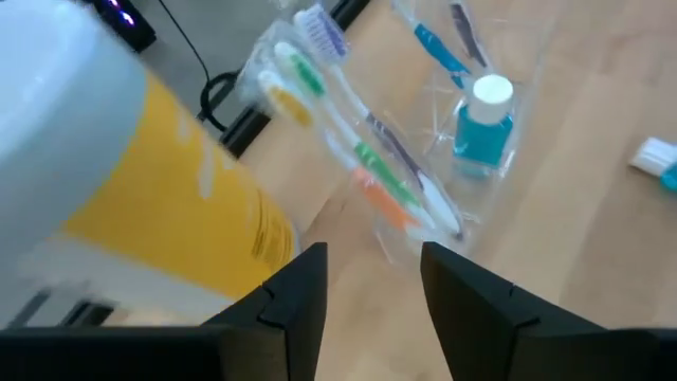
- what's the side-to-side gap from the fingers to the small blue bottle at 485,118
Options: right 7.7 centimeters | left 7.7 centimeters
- right 7.7 centimeters
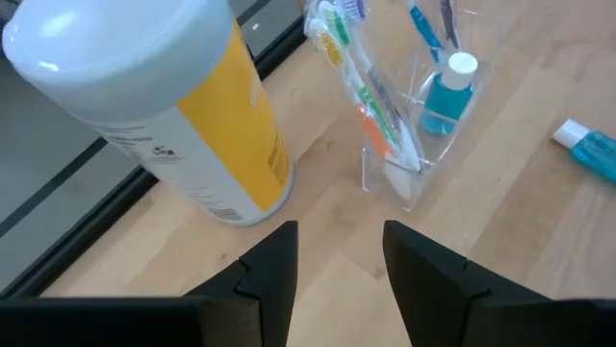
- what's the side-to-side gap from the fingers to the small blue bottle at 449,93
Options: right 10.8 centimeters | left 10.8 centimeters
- right 10.8 centimeters
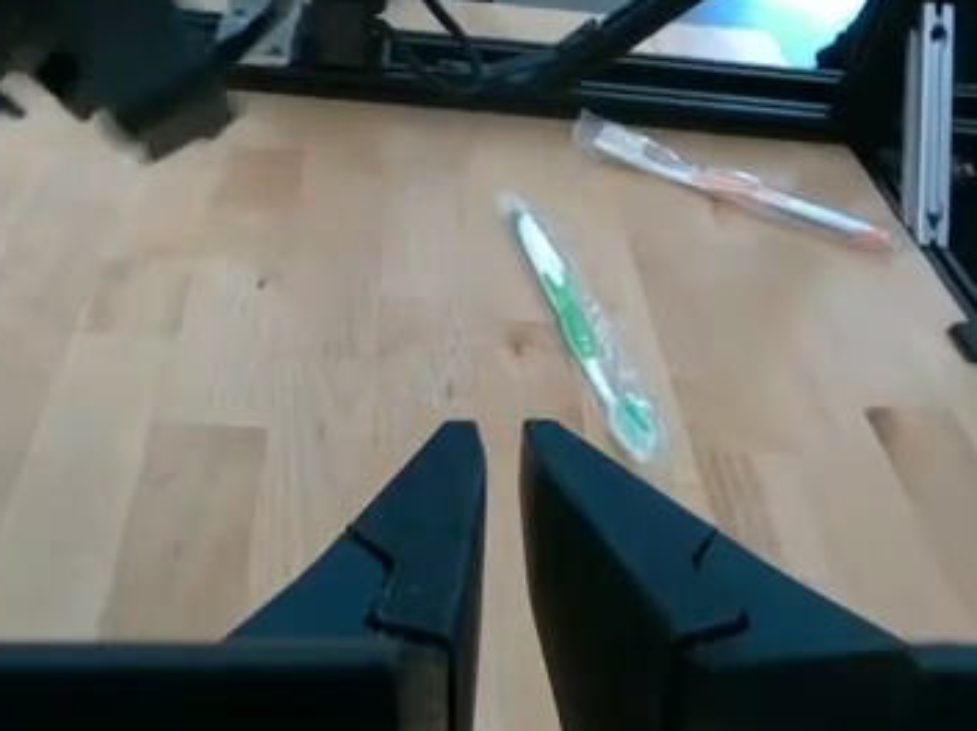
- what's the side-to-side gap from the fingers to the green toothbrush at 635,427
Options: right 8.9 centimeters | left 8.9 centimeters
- right 8.9 centimeters
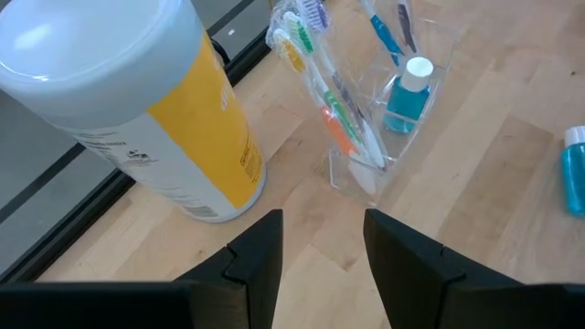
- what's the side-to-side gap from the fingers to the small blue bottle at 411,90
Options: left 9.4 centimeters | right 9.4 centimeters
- right 9.4 centimeters
